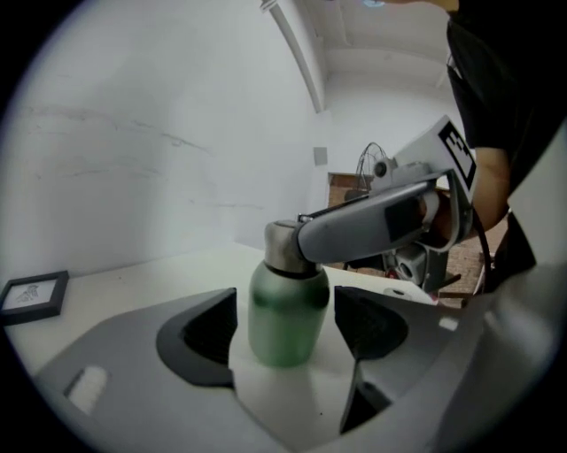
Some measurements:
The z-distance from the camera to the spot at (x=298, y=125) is 863 mm.
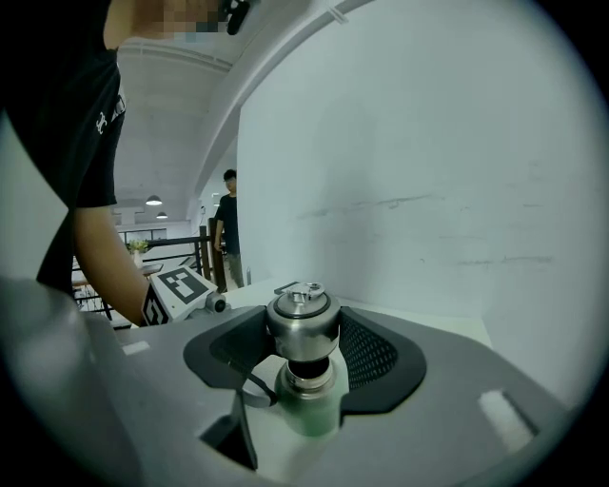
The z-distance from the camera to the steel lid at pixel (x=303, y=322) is 82 mm.
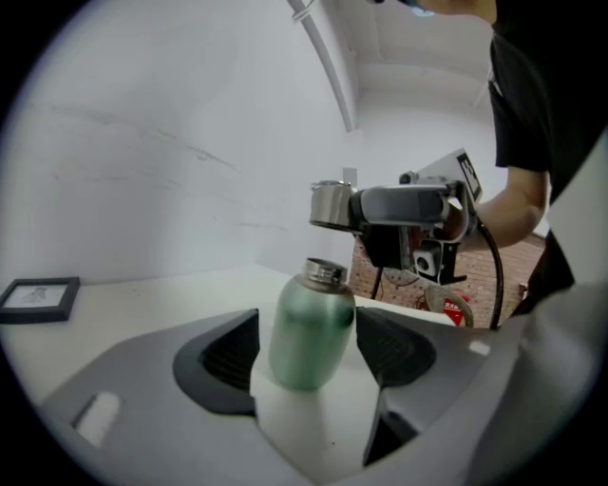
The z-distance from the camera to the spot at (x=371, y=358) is 86 mm.
